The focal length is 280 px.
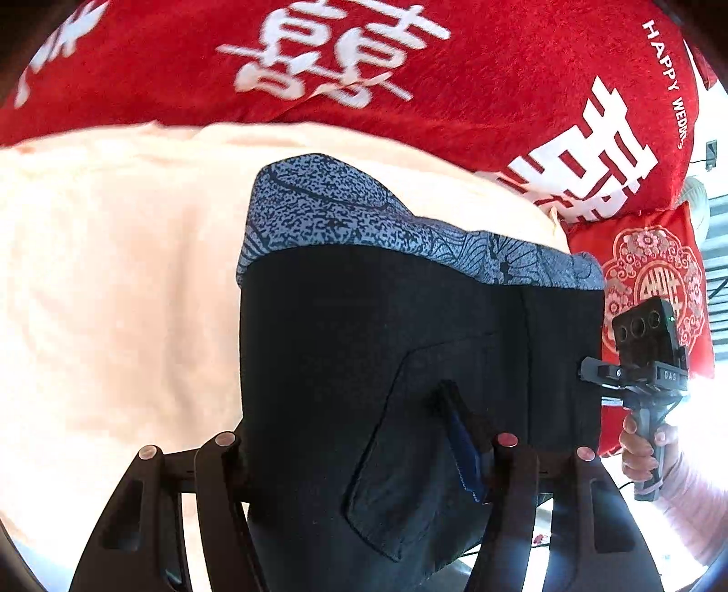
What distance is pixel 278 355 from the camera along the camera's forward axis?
0.306 feet

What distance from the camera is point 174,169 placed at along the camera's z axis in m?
0.188

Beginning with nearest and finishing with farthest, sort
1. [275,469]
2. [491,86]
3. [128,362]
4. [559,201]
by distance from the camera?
[275,469] → [128,362] → [491,86] → [559,201]

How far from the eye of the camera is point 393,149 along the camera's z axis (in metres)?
0.287

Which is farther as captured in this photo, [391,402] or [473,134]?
[473,134]

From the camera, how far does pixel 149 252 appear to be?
0.556ft

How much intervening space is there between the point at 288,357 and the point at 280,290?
0.96 inches

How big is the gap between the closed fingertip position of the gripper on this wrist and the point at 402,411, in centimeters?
3.2

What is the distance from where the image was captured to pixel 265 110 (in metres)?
0.214

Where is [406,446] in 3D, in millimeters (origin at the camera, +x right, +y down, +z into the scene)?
(16, 54, 100)

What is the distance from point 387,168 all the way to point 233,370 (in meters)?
0.254

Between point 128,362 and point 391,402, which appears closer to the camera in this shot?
point 391,402

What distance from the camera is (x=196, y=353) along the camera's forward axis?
17.7 cm

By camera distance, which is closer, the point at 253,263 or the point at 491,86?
the point at 253,263

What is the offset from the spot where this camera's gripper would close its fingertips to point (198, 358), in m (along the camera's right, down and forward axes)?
(-0.122, 0.001, 0.047)

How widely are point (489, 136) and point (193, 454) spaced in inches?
15.52

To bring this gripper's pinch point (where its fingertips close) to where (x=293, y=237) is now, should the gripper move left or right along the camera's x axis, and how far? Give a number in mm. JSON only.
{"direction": "left", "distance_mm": 27}

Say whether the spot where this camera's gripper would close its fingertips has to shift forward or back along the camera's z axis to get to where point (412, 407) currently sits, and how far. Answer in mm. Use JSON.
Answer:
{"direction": "back", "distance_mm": 25}

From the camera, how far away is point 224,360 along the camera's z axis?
0.187 metres

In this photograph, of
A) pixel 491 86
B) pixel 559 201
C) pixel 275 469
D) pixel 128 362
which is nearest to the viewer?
pixel 275 469

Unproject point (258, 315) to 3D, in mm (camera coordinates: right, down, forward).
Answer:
(-40, 2, 99)

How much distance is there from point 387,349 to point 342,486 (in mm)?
55

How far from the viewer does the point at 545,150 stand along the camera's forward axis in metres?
0.286

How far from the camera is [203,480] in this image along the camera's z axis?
0.187 feet

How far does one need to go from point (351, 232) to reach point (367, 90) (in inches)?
8.30

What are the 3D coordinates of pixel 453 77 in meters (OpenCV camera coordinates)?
(0.088, -0.230, 0.196)

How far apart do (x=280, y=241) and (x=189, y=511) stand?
7.25 inches
